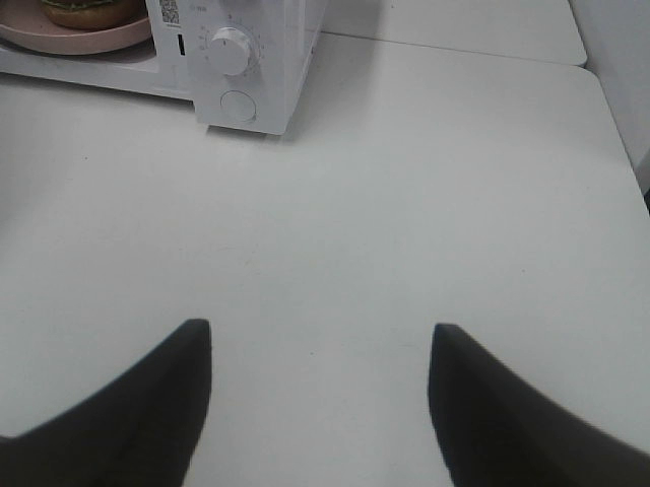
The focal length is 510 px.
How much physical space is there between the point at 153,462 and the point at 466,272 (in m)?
0.382

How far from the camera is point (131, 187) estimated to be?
0.473 meters

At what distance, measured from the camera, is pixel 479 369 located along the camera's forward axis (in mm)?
99

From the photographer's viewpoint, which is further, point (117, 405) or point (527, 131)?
point (527, 131)

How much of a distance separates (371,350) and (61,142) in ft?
1.209

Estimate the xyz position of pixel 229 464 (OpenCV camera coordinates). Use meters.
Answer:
(-0.061, 0.151, 0.325)

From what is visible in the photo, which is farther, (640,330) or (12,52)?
(12,52)

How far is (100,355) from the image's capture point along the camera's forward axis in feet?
1.205

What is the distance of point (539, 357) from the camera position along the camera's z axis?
38.2 centimetres

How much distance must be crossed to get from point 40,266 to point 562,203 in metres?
0.462

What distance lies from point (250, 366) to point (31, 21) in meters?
0.436

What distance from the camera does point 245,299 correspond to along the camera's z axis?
40.1 centimetres

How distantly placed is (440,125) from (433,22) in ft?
0.704

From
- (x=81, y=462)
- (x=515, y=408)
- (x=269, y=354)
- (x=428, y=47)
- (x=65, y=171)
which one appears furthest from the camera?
(x=428, y=47)

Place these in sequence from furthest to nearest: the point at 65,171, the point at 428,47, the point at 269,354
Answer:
the point at 428,47, the point at 65,171, the point at 269,354

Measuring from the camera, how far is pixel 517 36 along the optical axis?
2.215ft

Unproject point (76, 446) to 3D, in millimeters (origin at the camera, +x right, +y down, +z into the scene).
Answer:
(-31, 28, 64)

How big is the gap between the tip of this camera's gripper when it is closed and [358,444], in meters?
0.243

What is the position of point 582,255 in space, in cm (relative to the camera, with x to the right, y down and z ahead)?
(22.3, 2.5, 44.5)

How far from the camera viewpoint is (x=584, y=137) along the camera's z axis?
1.794 feet

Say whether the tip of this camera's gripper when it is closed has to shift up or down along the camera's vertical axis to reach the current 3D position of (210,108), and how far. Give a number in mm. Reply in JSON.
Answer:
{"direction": "up", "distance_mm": 145}

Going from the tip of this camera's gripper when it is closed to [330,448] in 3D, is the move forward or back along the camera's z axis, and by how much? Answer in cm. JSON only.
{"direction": "forward", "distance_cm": 21.2}

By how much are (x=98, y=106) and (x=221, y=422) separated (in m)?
0.369

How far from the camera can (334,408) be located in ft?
1.147

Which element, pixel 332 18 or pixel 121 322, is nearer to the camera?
pixel 121 322

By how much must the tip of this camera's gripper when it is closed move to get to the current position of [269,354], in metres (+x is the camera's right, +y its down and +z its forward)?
(-0.041, 0.063, 0.252)

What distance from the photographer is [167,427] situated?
3.20 inches
